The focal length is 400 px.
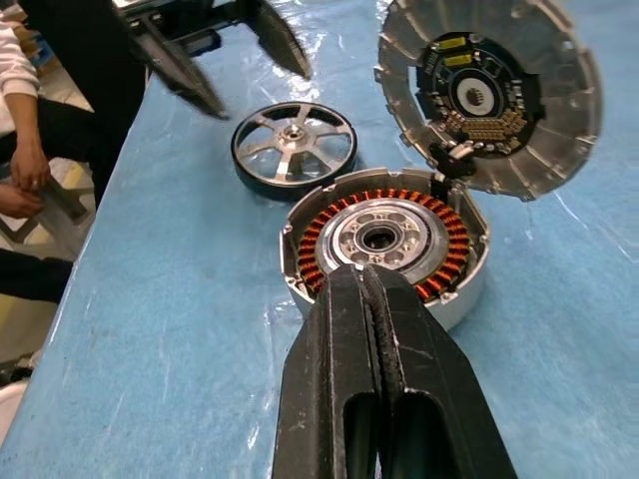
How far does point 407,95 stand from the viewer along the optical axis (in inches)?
6.97

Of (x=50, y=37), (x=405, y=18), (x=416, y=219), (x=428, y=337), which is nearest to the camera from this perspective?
(x=428, y=337)

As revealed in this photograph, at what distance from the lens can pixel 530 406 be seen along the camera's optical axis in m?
0.140

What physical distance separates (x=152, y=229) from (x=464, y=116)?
0.653ft

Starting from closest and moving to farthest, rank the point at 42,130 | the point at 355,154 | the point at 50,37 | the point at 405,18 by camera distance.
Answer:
1. the point at 405,18
2. the point at 355,154
3. the point at 50,37
4. the point at 42,130

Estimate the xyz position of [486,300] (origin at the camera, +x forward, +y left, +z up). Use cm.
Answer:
(17.5, -7.4, -2.7)

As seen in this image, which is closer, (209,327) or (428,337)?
(428,337)

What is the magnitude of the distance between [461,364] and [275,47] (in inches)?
9.50

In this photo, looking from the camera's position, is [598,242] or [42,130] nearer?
[598,242]

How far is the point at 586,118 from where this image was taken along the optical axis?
0.123m

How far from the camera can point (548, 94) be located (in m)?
0.130

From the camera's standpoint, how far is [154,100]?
413mm

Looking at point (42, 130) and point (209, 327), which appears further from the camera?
point (42, 130)

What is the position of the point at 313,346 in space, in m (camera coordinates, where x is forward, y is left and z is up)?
(0.070, 0.001, -0.019)

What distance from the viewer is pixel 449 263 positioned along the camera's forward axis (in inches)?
6.43

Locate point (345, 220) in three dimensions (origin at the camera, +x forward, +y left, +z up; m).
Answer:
(0.192, -0.013, 0.010)

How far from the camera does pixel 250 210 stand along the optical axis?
251 mm

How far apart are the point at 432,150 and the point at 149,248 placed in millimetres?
176

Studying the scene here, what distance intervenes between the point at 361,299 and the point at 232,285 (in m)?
0.142

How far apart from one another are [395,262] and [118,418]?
137mm

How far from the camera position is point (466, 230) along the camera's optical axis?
0.606ft

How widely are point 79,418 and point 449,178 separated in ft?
0.655

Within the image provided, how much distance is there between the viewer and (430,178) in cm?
19.5
